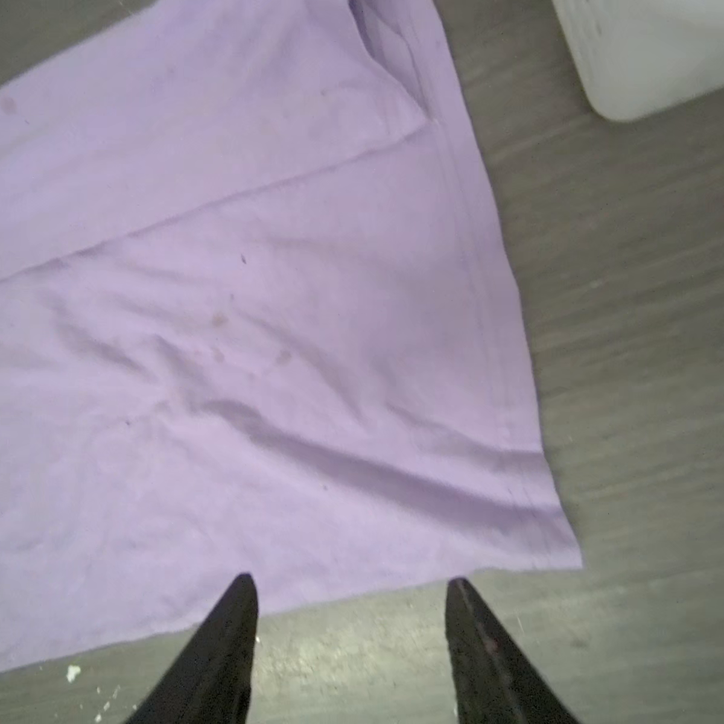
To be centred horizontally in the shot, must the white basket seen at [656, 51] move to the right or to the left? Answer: Left.
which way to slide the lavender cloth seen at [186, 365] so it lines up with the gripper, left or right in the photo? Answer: Right.
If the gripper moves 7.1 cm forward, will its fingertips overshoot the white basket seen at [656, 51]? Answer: Nope.
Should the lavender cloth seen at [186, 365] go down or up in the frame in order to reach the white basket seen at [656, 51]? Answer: Up.
